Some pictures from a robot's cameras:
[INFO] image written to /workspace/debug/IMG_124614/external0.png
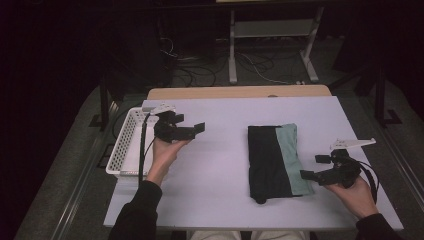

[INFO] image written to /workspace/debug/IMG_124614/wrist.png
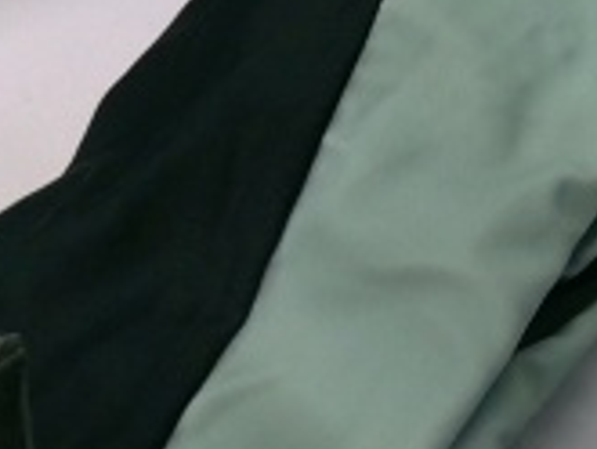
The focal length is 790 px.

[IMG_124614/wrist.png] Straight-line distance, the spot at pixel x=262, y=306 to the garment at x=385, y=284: 0.026 m.
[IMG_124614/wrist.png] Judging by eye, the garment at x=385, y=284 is 0.139 m from the camera.
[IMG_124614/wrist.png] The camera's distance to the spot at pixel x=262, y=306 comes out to 0.152 m.
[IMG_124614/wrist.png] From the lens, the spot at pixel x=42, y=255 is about 0.177 m away.
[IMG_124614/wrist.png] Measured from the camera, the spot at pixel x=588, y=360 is 0.166 m away.
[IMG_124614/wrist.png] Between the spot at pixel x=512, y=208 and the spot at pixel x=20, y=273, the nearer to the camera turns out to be the spot at pixel x=512, y=208.
